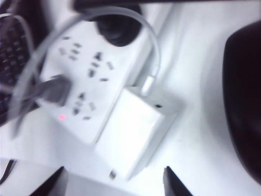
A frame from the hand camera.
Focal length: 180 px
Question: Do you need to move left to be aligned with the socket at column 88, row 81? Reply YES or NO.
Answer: YES

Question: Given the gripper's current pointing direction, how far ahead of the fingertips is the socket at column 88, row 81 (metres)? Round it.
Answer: around 0.09 m

